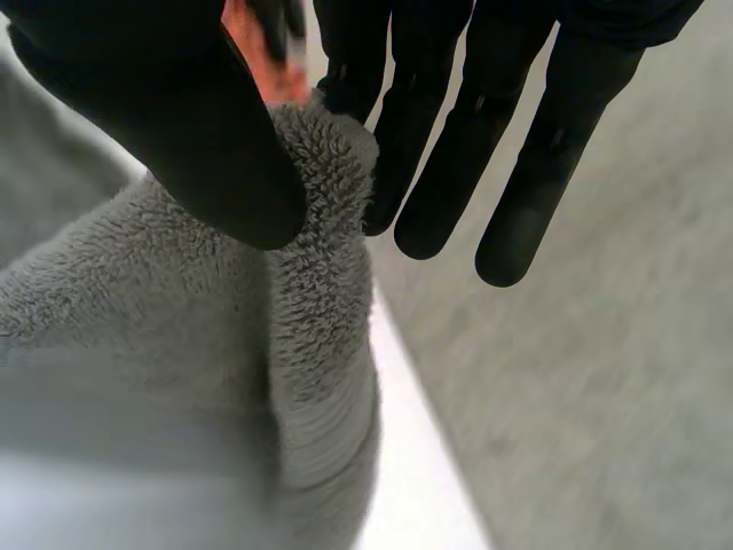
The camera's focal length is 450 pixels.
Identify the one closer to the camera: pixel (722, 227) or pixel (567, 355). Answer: Pixel (722, 227)
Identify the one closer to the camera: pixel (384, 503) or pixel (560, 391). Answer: Pixel (384, 503)
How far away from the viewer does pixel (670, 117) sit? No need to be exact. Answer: 22 inches
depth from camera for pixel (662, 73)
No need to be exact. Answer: 22 inches
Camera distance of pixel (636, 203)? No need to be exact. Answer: 22 inches
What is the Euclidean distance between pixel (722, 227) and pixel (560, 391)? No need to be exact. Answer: 10 inches
